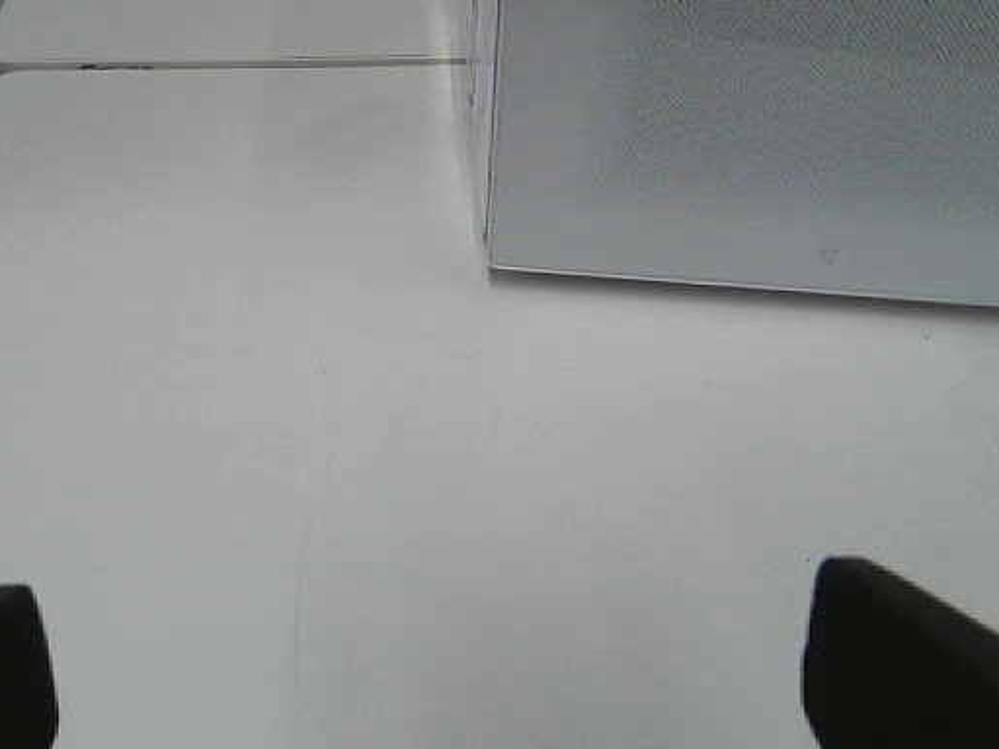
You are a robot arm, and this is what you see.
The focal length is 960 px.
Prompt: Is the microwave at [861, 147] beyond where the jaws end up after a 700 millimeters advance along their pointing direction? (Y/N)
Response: N

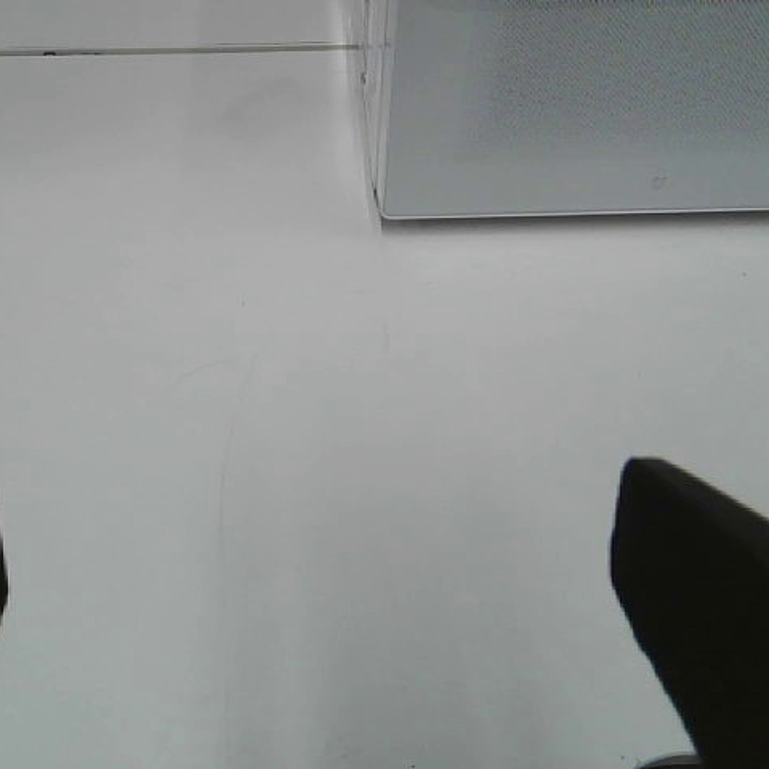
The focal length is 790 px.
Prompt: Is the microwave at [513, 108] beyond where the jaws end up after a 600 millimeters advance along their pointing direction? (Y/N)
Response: N

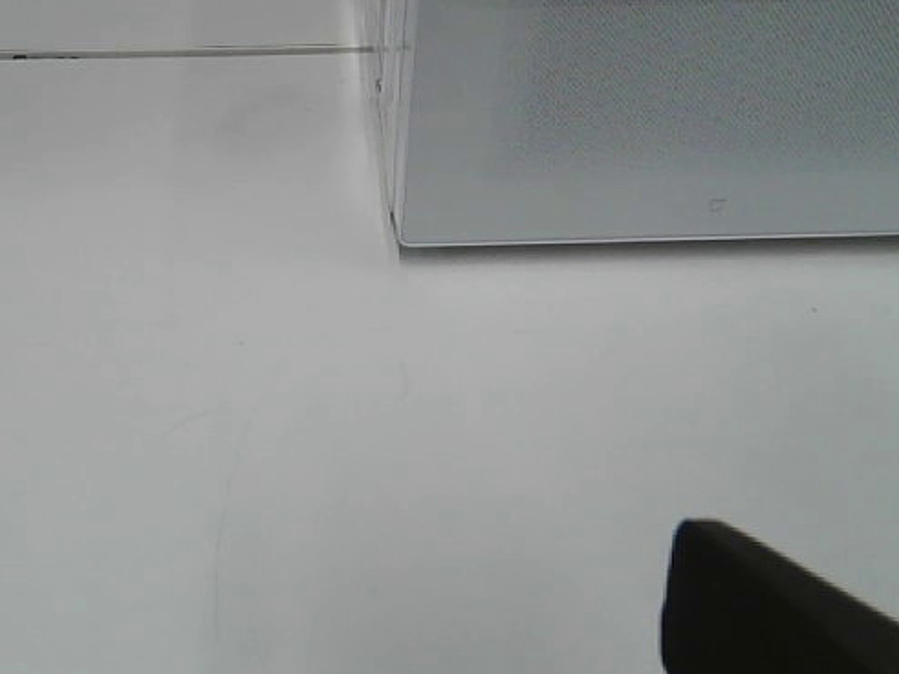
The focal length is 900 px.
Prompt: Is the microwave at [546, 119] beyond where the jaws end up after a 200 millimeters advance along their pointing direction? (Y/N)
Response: Y

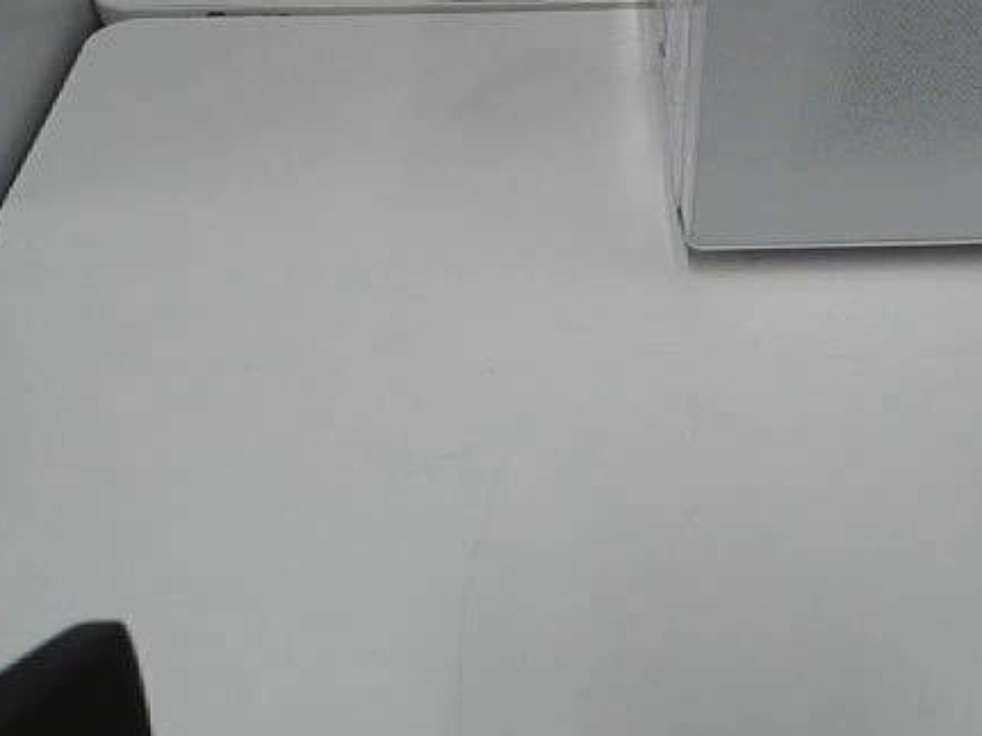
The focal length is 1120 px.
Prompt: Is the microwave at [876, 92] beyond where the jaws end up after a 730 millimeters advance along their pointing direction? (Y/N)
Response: N

